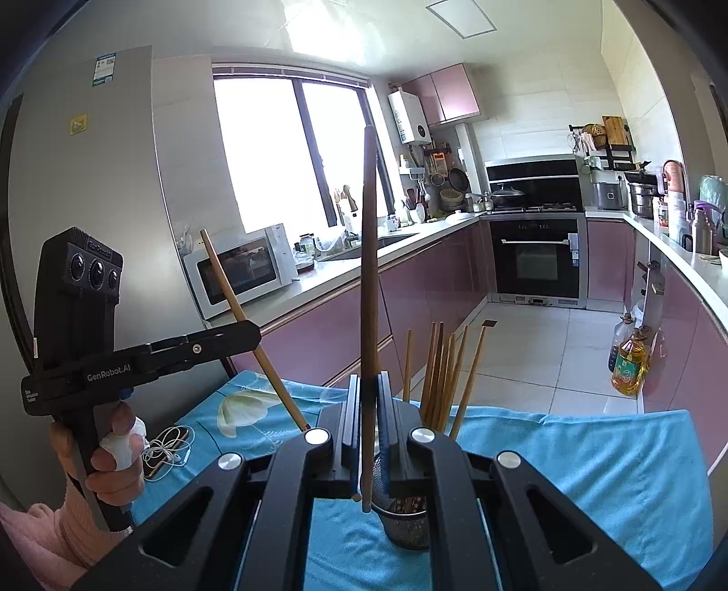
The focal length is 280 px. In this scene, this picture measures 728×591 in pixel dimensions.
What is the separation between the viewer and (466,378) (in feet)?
4.99

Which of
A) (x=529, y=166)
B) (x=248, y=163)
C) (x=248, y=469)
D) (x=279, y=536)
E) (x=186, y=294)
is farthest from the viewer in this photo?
(x=529, y=166)

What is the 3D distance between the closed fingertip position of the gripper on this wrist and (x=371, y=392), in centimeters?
1.6

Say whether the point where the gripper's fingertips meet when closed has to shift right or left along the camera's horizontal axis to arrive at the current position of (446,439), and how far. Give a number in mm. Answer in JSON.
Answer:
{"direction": "right", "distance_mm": 23}

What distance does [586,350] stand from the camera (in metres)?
1.36

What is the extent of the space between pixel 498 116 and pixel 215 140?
2.42 meters

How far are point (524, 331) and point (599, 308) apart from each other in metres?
0.75

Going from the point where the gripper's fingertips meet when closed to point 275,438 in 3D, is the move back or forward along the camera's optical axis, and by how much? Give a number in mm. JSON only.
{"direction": "forward", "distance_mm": 289}

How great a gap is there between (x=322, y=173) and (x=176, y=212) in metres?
1.08

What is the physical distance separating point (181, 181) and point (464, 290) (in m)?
1.93

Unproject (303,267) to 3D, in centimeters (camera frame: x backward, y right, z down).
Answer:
(-131.1, -30.1, -22.8)

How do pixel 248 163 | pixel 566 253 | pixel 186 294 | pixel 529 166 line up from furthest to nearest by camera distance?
pixel 529 166
pixel 566 253
pixel 248 163
pixel 186 294

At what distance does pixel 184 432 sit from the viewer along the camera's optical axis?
17.86 inches

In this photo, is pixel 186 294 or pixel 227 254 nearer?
pixel 186 294

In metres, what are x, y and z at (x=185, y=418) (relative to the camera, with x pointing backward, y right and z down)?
(-0.507, -0.408, 0.235)

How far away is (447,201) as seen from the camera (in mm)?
2506

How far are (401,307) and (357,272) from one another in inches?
13.99

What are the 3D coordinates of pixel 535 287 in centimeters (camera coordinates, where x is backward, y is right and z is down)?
(-201.4, 141.1, -22.4)

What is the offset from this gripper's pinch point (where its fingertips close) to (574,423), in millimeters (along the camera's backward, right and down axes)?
(-153, 285, 112)

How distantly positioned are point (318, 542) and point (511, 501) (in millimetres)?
300

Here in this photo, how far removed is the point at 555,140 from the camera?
5.585ft

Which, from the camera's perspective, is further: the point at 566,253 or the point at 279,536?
the point at 566,253

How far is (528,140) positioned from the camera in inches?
73.95

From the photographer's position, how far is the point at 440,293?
168.9cm

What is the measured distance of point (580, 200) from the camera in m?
1.71

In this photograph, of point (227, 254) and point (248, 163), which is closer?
point (227, 254)

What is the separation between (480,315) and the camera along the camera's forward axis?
2.18 meters
